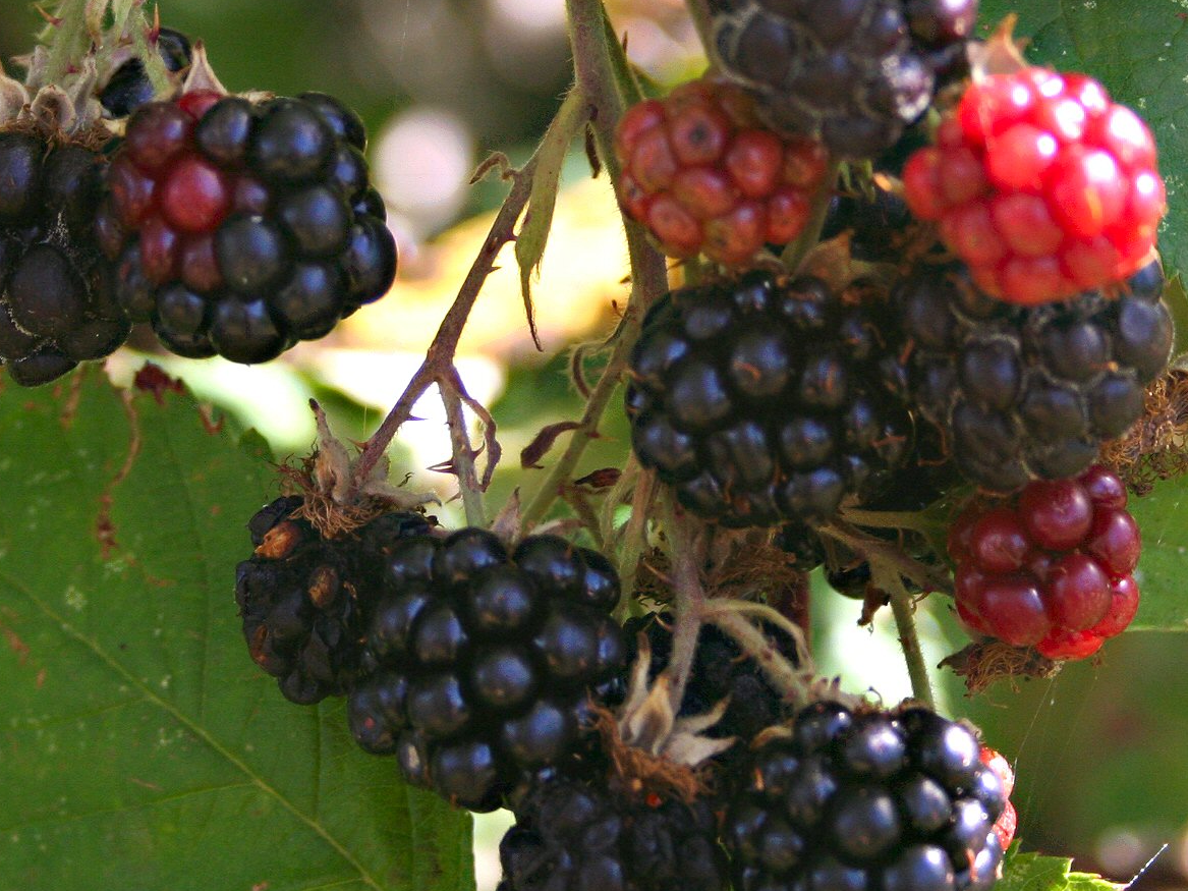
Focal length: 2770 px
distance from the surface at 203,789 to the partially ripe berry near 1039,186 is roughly 95 mm
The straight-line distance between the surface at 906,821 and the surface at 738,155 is 48 mm.
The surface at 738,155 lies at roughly 195 mm from the camera.
